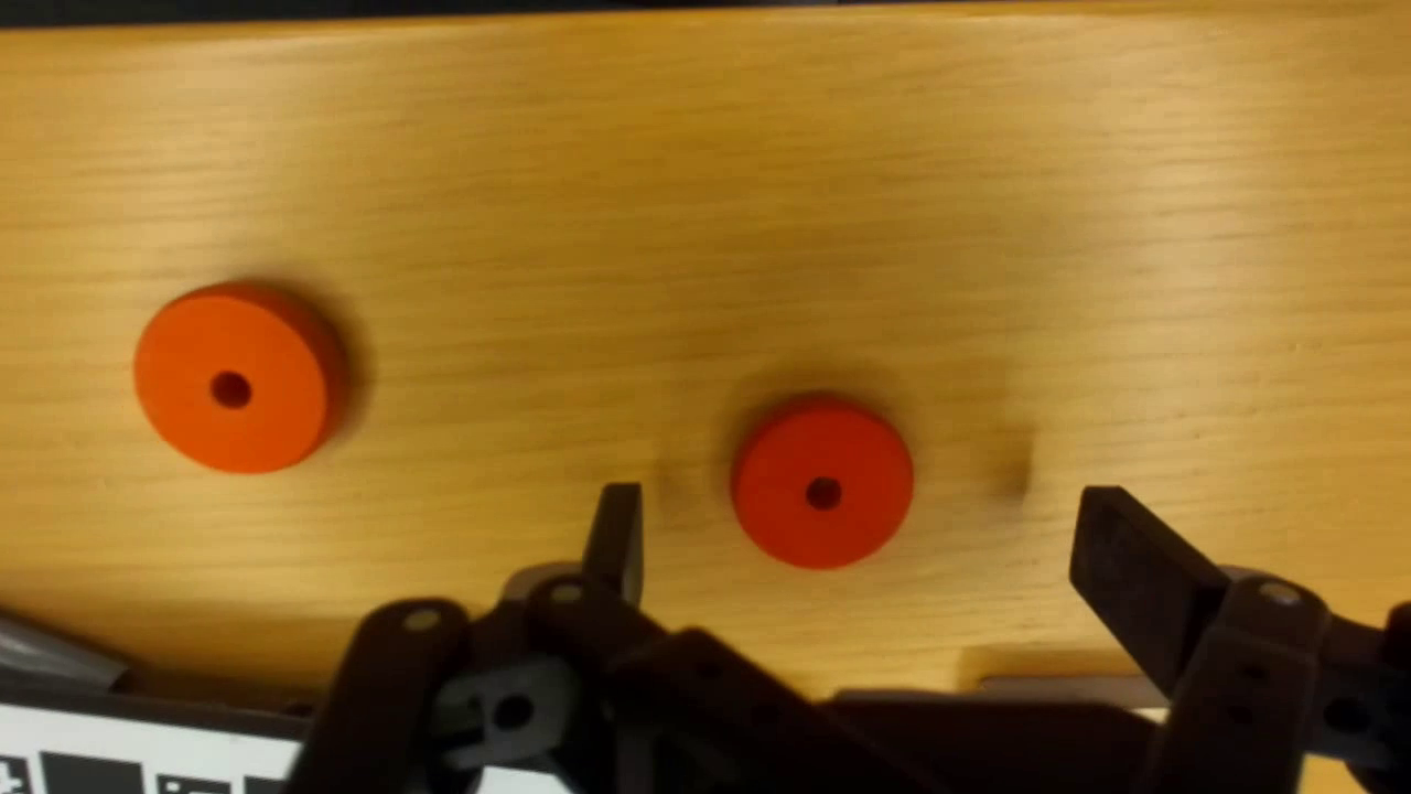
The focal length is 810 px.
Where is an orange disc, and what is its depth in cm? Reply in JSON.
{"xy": [237, 365], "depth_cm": 15.1}
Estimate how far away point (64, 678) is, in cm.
17.0
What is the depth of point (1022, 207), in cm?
15.6
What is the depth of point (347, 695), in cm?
9.3
